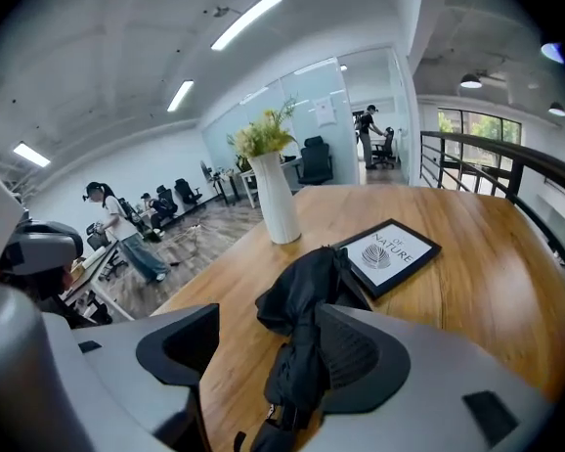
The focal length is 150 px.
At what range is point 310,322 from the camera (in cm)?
16.7

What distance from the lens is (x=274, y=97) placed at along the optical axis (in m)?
2.547

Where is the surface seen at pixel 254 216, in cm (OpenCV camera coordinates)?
(-50.8, -17.2, 266.6)

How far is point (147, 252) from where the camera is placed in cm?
151.4

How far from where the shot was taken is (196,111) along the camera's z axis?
3.579 meters

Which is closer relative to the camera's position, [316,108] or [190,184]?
[316,108]

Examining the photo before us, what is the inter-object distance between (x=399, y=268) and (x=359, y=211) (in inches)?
10.15

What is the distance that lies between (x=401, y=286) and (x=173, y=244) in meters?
3.315

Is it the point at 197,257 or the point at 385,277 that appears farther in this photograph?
the point at 197,257

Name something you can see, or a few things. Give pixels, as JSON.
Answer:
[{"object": "folded umbrella", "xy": [294, 367]}]

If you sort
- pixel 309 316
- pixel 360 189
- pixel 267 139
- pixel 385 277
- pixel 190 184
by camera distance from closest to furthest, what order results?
pixel 309 316, pixel 385 277, pixel 267 139, pixel 360 189, pixel 190 184

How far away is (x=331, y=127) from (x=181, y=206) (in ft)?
15.267

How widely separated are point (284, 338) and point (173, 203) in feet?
15.091

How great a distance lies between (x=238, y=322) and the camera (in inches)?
9.34

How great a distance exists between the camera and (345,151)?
97.75 inches

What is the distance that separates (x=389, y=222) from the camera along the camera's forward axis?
355 millimetres

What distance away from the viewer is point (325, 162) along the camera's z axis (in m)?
2.446

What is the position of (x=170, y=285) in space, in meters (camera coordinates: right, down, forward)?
(-1.412, 0.747, 1.504)
